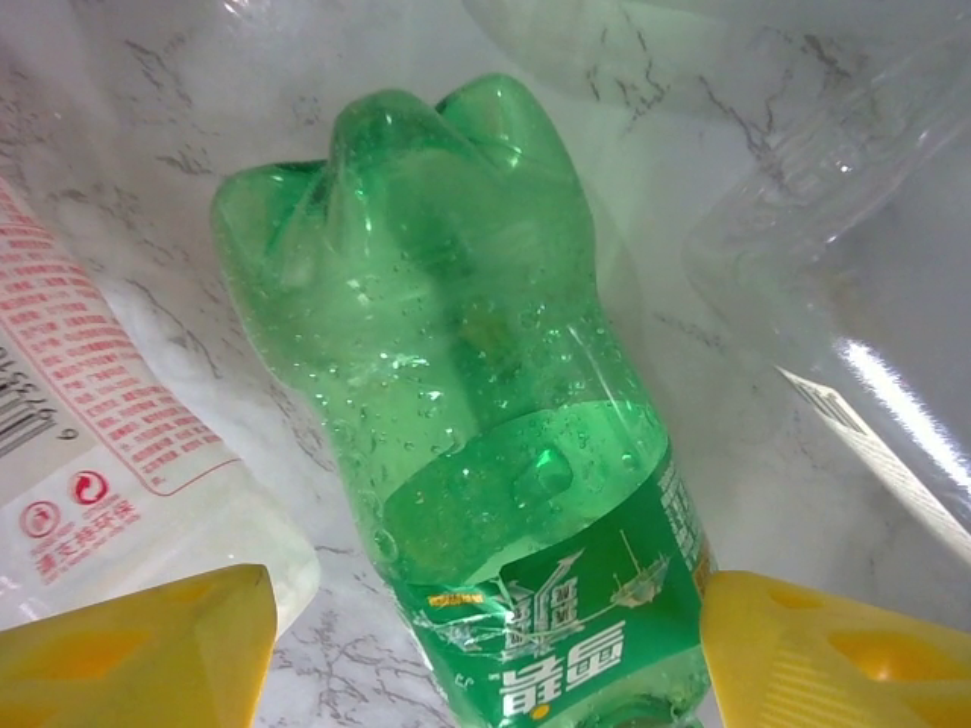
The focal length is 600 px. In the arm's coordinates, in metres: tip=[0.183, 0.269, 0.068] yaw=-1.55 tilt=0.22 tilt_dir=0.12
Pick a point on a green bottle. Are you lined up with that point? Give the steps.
Green bottle: at (487, 326)
Going straight down, the gripper lands at: (489, 599)
Error right in the image ≈ 0.000 m
Error up in the image ≈ 0.041 m
Image right, in the arm's axes = (cos(yaw), sin(yaw)) = (cos(-1.55), sin(-1.55)) = (0.021, -1.000)
Image up, in the arm's axes = (-sin(yaw), cos(yaw)) = (1.000, 0.021)
Move = error right × image right + error up × image up = 0.000 × (0.021, -1.000) + 0.041 × (1.000, 0.021) = (0.041, 0.001) m
Target = tip + move = (0.183, 0.269) + (0.041, 0.001) = (0.224, 0.270) m
Distance to move = √(0.041² + 0.001²) = 0.041 m
Lined up (within 0.02 m)? 0.041 ≥ 0.02, so no
